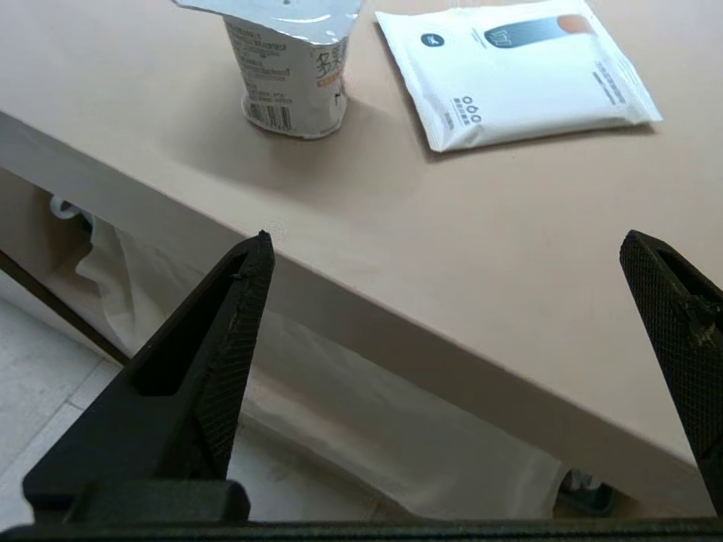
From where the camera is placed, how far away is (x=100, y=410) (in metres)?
0.074

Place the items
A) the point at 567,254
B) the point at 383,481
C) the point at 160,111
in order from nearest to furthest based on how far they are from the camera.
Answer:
the point at 567,254 → the point at 160,111 → the point at 383,481

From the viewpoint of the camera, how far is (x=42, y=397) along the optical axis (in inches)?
41.09

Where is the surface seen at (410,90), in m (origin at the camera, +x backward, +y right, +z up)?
(-0.226, 0.023, 0.084)

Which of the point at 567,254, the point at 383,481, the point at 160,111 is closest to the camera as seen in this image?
the point at 567,254

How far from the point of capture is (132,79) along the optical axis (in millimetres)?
232

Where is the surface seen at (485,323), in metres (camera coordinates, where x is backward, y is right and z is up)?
(-0.175, 0.045, -0.019)

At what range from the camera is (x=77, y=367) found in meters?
1.069

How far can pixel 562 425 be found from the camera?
174 mm

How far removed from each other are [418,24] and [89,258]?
0.584 meters

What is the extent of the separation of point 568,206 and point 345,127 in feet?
0.342

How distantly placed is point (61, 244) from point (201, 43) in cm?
55.9

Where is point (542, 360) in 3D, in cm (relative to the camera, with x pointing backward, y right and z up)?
(-16.8, 6.4, -3.2)

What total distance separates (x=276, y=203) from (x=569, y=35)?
183mm

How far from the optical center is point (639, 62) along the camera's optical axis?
0.254 meters

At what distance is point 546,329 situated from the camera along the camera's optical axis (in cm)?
17.4

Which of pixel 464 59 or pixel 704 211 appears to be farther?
pixel 464 59

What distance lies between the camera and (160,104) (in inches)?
8.84

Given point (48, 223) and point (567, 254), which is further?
point (48, 223)

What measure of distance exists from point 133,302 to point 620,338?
65.2cm

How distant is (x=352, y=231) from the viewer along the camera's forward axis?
7.61 inches

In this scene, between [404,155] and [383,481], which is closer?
[404,155]

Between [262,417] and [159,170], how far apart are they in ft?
1.637
